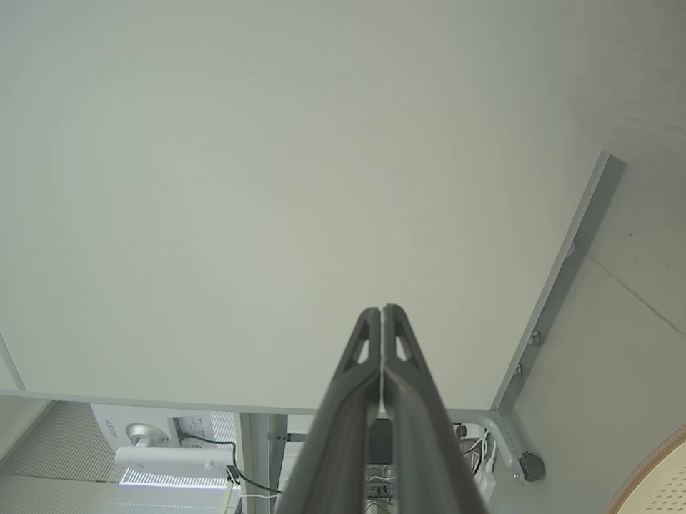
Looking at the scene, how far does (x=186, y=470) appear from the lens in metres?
1.217

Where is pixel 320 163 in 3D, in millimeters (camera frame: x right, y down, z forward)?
(-37, -162, 634)

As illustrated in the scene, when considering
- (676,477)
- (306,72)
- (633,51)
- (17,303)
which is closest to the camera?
(633,51)

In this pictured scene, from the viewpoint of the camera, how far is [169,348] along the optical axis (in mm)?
800

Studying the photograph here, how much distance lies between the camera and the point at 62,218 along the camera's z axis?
0.666 meters

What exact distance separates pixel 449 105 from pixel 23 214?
0.761 m

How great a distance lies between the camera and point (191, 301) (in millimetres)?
749

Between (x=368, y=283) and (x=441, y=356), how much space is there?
0.898 feet

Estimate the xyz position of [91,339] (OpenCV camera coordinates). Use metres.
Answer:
(-0.535, 0.178, 0.782)

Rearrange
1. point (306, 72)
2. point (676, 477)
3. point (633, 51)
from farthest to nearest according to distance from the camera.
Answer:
point (306, 72)
point (676, 477)
point (633, 51)

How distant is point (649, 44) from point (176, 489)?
3741 mm

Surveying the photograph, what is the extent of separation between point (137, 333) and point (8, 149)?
39.0cm

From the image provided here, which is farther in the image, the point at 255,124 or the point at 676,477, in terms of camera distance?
the point at 255,124

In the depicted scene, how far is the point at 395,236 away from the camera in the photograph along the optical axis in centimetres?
68.7

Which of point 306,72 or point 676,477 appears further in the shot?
point 306,72

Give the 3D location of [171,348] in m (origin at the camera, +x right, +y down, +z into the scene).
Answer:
(-0.379, 0.205, 0.800)

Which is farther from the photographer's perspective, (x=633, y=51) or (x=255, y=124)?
(x=255, y=124)

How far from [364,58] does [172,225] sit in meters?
0.442

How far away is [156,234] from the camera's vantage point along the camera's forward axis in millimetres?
685

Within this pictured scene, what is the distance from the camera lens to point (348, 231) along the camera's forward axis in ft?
2.247

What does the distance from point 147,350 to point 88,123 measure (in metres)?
0.466

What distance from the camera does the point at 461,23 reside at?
54.3 cm

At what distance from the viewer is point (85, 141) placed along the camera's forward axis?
24.16 inches
